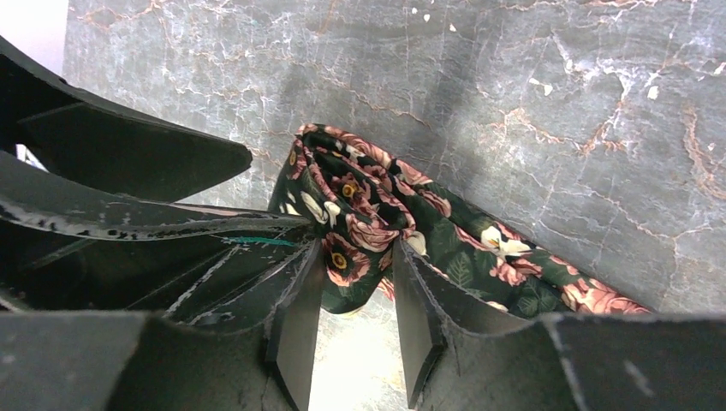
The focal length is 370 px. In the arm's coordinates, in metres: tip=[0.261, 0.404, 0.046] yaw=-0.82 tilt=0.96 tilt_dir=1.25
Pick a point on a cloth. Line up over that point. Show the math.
Cloth: at (371, 201)
Where the gripper would land: (357, 248)
Offset right in the picture ≈ 0.001 m
Offset up in the picture ≈ 0.019 m
Picture right, in the arm's axes = (cos(yaw), sin(yaw)) = (cos(-0.82), sin(-0.82)) = (0.682, -0.731)
Picture up, in the arm's axes = (-sin(yaw), cos(yaw)) = (0.731, 0.682)
Move = offset right × picture right + offset up × picture up = 0.001 × (0.682, -0.731) + 0.019 × (0.731, 0.682) = (0.015, 0.012) m
New position = tip + move = (0.261, 0.404) + (0.015, 0.012) = (0.276, 0.416) m
Length of the move = √(0.015² + 0.012²) = 0.019 m
Already lined up (within 0.02 m)? 0.019 < 0.02, so yes
